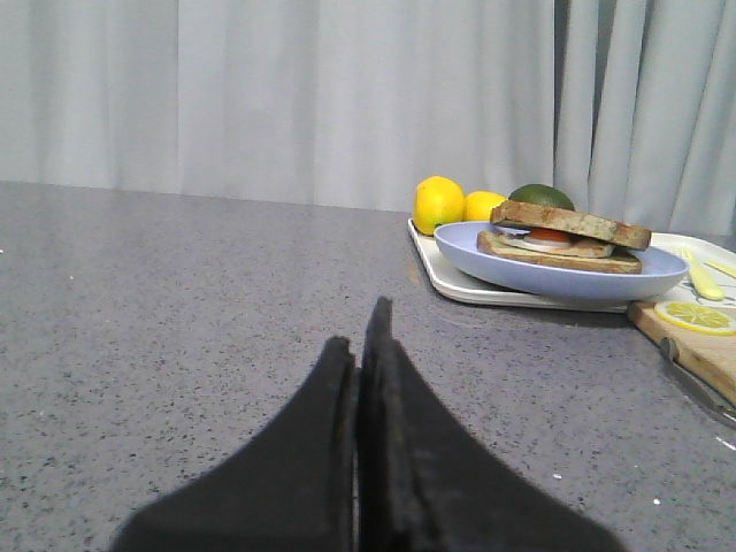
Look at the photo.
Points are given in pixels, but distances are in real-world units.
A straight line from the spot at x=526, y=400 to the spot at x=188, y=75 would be 59.3 cm long.
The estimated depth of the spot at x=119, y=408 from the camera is 29.1 cm.
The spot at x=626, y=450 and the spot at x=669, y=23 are 65.3 cm apart.
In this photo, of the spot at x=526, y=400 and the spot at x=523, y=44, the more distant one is the spot at x=523, y=44.
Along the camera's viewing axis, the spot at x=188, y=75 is 72.0 cm out.
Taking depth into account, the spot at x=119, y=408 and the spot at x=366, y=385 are 22.4 cm apart.
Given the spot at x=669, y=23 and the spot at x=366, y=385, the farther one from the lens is the spot at x=669, y=23.
